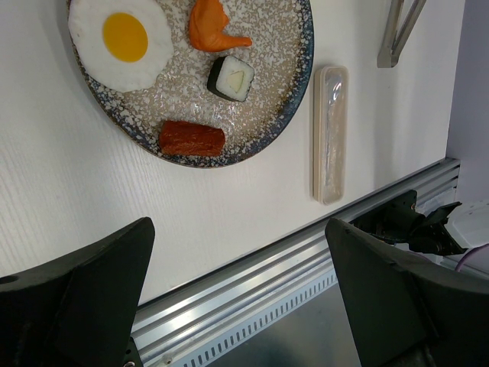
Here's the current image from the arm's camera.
Would you say the fried egg or the sushi roll is farther from the camera? Reply in plain English.
Answer: The sushi roll lies farther out.
How long is it, the sausage? [millimeters] Reply in plain English.
Answer: Best guess, 71 mm.
Planning a pinch grasp: is the sushi roll narrower than the 30 mm finger gap? Yes or no?
Answer: No.
Tell me how wide the sausage is. [millimeters] Reply in plain English.
Answer: The sausage: about 35 mm.
Distance of the sausage from the lens? [millimeters] Reply in plain English.
Answer: The depth is 305 mm.
